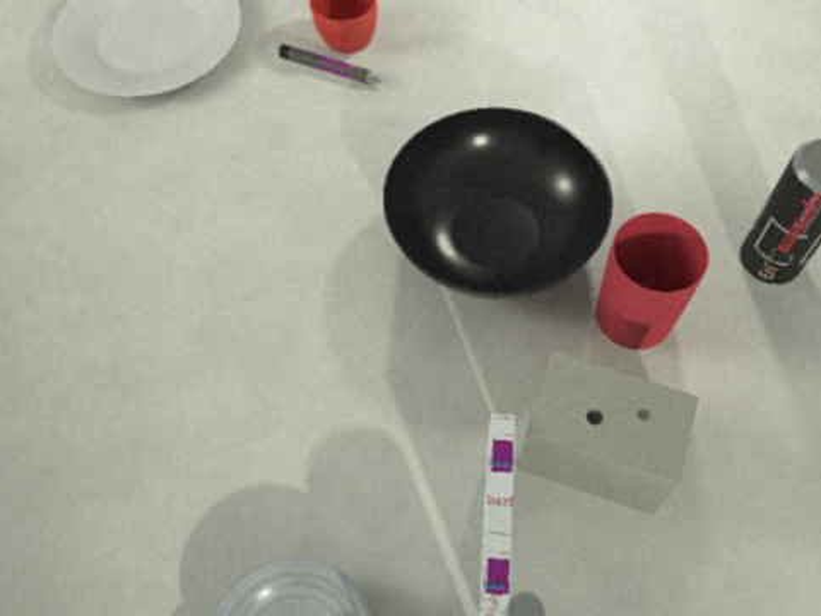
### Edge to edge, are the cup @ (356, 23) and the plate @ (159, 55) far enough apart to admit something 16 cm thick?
no

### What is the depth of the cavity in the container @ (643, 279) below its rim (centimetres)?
9 cm

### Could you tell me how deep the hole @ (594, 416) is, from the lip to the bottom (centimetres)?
2 cm

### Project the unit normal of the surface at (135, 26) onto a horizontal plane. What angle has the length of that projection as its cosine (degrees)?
90 degrees

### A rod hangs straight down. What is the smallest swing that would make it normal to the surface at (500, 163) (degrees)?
39 degrees

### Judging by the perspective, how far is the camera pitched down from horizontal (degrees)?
61 degrees

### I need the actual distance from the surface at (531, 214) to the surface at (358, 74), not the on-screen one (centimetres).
23 cm

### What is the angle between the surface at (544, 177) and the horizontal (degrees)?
40 degrees

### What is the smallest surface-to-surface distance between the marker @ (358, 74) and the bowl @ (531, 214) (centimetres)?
12 cm

